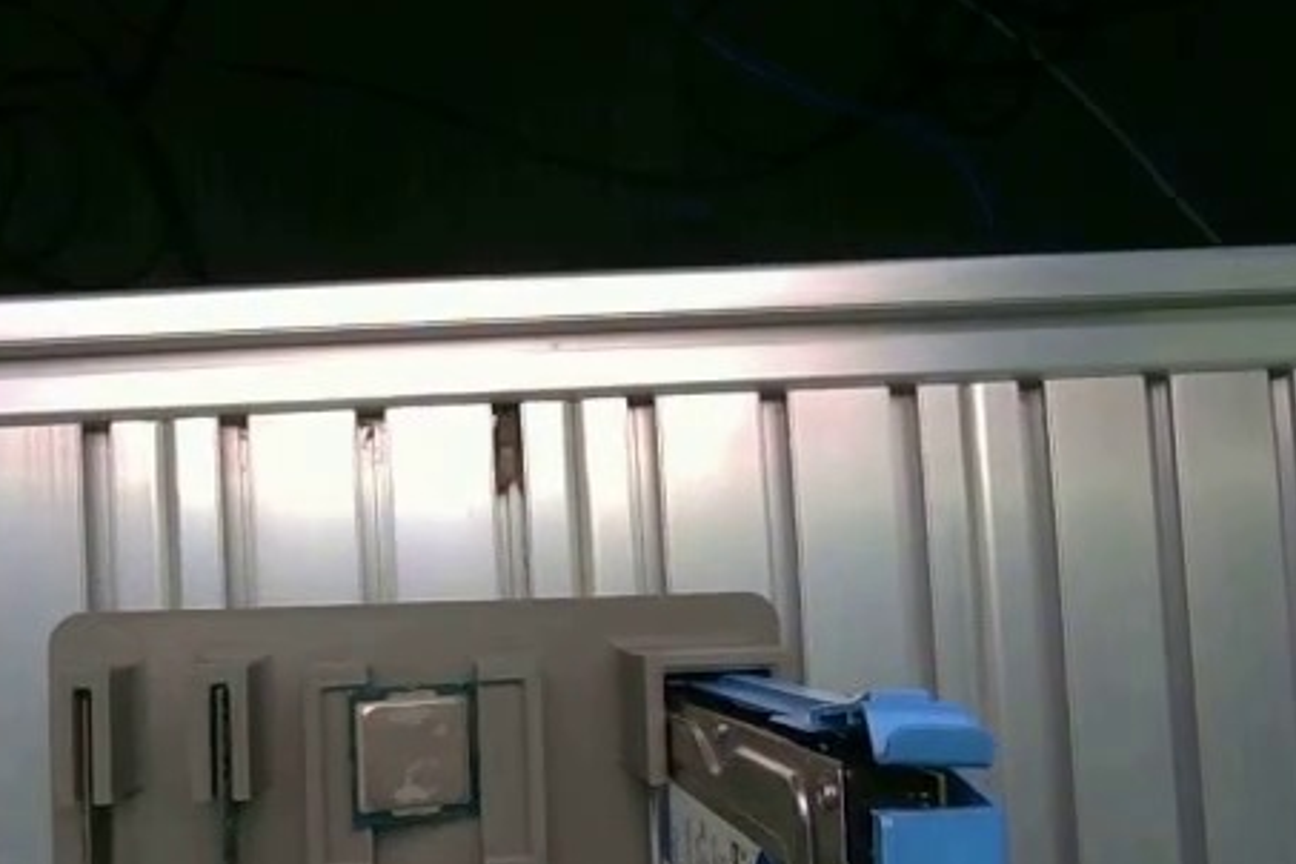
Operator: Between the disk and the chip at x=413, y=753, which has the larger pixel column number, counting from the image's left edge: the disk or the chip at x=413, y=753?
[A] the disk [B] the chip
Robot: A
Operator: Suppose the chip at x=413, y=753 and the disk traded spots. Would the chip at x=413, y=753 then be nearer the camera than the disk?
[A] yes [B] no
Robot: A
Operator: If the image were mirrored left-to-right, which side would the chip at x=413, y=753 be on relative to the disk, left or right?
[A] right [B] left
Robot: A
